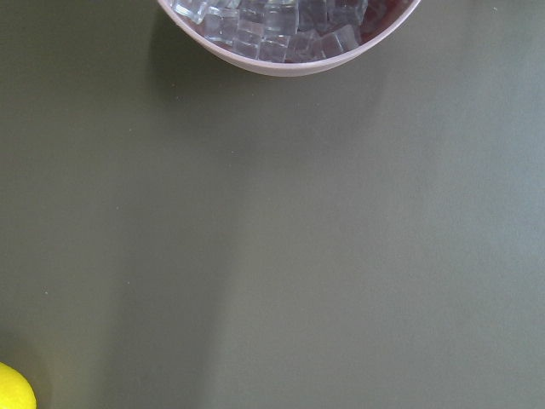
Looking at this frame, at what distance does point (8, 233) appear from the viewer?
339mm

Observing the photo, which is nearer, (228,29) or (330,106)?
(228,29)

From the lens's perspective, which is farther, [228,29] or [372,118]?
[372,118]

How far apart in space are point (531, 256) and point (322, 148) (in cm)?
20.2

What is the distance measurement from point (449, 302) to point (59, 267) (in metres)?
0.336

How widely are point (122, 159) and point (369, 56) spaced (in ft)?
0.756

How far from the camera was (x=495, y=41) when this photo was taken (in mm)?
339

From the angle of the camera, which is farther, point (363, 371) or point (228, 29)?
point (363, 371)

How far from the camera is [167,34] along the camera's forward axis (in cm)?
34.0

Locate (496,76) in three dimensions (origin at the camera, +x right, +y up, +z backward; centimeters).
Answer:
(19.2, 10.9, -33.8)

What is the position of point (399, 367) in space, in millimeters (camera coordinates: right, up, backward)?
(108, -141, -337)

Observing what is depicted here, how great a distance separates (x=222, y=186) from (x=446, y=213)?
0.635 ft

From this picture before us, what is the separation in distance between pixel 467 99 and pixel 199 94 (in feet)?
0.755

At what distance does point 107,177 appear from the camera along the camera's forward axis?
0.339 metres

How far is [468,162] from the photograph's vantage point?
0.338 meters

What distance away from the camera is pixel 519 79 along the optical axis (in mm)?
338

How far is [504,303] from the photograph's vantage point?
0.337 m

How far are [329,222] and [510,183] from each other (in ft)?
0.522

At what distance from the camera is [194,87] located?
0.339 metres

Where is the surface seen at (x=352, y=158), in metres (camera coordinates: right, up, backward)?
(0.068, 0.039, -0.338)

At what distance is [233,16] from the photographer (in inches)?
11.33
